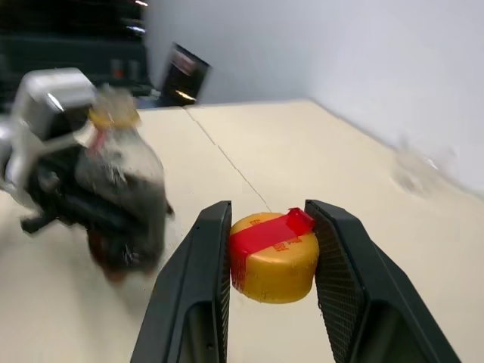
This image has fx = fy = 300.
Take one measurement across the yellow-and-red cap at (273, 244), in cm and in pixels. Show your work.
Real span ≈ 2.6 cm
Edge pixels: (272, 212), (275, 303)
Span in pixels = √((275 - 272)² + (303 - 212)²) = 91 px
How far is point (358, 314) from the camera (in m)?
0.062
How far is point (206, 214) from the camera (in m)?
0.083
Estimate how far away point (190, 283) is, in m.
0.063
